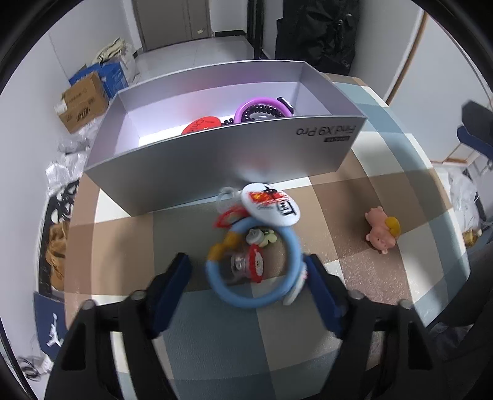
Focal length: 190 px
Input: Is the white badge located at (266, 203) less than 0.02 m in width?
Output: nope
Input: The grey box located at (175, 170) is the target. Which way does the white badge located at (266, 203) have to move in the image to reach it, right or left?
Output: left
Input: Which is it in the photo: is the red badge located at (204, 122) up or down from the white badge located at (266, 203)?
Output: up
